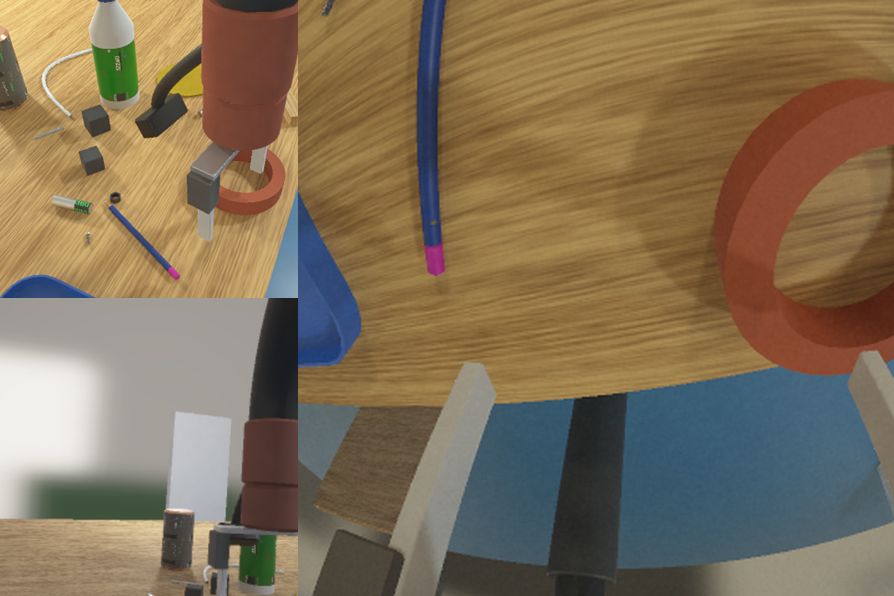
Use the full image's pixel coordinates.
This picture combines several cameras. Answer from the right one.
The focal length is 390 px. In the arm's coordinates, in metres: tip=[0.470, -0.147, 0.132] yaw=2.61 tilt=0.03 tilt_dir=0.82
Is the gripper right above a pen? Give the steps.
Pen: at (431, 79)
Going straight down, the gripper lands at: (669, 282)
Error right in the image ≈ -0.070 m
Error up in the image ≈ 0.081 m
Image right, in the arm's axes = (cos(yaw), sin(yaw)) = (cos(2.61), sin(2.61)) = (-0.862, 0.507)
Image up, in the arm's axes = (-sin(yaw), cos(yaw)) = (-0.507, -0.862)
Move = error right · image right + error up · image up = -0.070 · (-0.862, 0.507) + 0.081 · (-0.507, -0.862) = (0.019, -0.105) m
New position = tip + move = (0.470, -0.147) + (0.019, -0.105) = (0.489, -0.252) m
Distance to move = √(0.019² + (-0.105)²) = 0.107 m
Lined up (within 0.02 m)? 0.107 ≥ 0.02, so no
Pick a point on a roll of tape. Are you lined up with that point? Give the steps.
Roll of tape: at (797, 165)
Going straight down, the gripper lands at: (669, 282)
Error right in the image ≈ 0.033 m
Error up in the image ≈ 0.053 m
Image right, in the arm's axes = (cos(yaw), sin(yaw)) = (cos(2.61), sin(2.61)) = (-0.862, 0.507)
Image up, in the arm's axes = (-sin(yaw), cos(yaw)) = (-0.507, -0.862)
Move = error right · image right + error up · image up = 0.033 · (-0.862, 0.507) + 0.053 · (-0.507, -0.862) = (-0.055, -0.029) m
New position = tip + move = (0.470, -0.147) + (-0.055, -0.029) = (0.415, -0.176) m
Distance to move = √((-0.055)² + (-0.029)²) = 0.062 m
Lined up (within 0.02 m)? 0.062 ≥ 0.02, so no
